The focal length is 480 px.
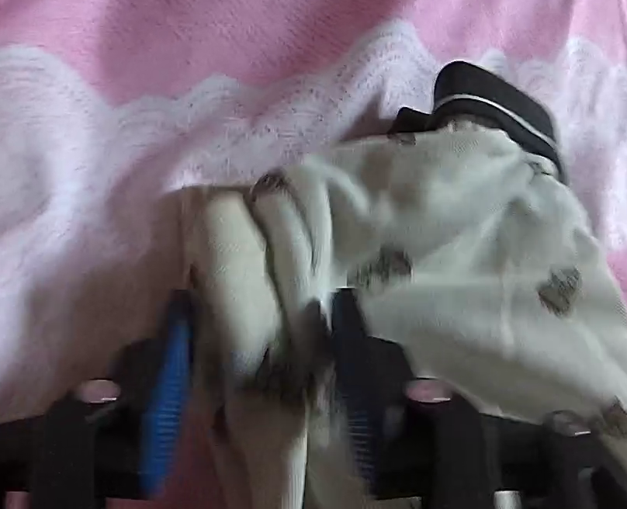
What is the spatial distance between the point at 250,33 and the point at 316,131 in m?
0.056

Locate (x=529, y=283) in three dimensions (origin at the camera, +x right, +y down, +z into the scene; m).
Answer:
(0.068, 0.011, 0.140)

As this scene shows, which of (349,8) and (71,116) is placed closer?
(71,116)

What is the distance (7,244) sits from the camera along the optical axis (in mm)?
124

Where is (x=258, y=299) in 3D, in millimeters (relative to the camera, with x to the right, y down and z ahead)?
(-13, 11, 116)

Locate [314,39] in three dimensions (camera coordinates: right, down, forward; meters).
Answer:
(0.002, -0.087, 0.180)

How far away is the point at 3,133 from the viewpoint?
132 mm

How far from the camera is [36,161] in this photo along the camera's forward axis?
0.452 feet

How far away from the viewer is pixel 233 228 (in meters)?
0.121

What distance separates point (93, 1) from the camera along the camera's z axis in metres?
0.171

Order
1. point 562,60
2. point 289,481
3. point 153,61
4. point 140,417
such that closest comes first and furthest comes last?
point 140,417 → point 289,481 → point 153,61 → point 562,60

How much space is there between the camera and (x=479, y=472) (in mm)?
65

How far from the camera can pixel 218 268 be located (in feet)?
0.379

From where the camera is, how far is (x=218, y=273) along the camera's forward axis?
0.377 feet

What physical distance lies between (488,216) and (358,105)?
2.57 inches

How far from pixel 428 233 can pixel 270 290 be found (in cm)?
5.0

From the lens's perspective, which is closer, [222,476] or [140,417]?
[140,417]

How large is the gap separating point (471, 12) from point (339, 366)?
0.190m

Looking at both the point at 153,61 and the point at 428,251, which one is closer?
the point at 428,251

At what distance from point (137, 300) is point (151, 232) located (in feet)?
0.076

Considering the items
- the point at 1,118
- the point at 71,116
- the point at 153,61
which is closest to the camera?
the point at 1,118

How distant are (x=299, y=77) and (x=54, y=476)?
15.6 cm

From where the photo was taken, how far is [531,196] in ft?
0.497
